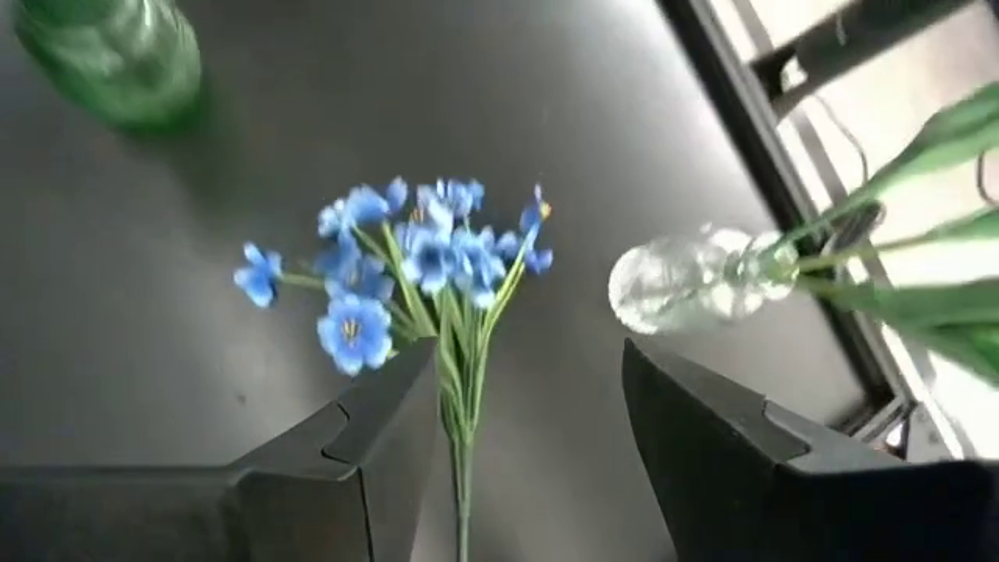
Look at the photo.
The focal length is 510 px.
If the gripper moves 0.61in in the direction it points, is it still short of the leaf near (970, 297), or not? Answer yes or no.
Yes

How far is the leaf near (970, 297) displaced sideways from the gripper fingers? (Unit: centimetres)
Estimate: 12.4cm right.

